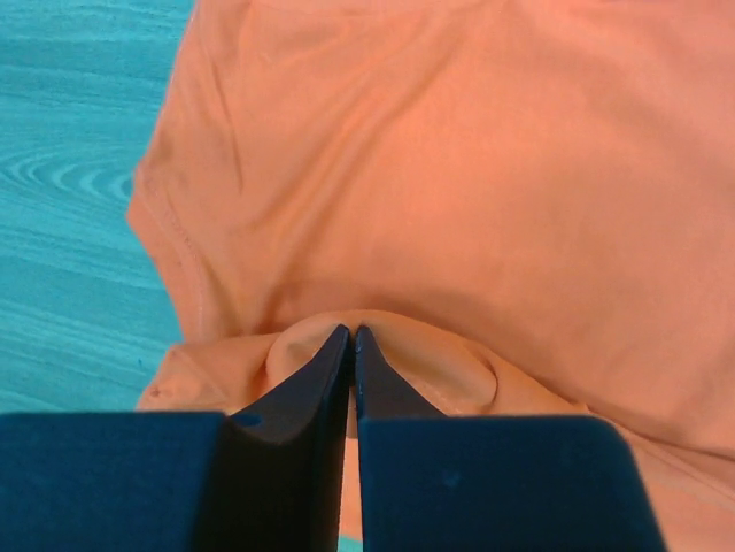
<question>What is the fingertip distance to the pinched orange cloth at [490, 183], in cm? A rough figure will do. Number only.</question>
<answer>10</answer>
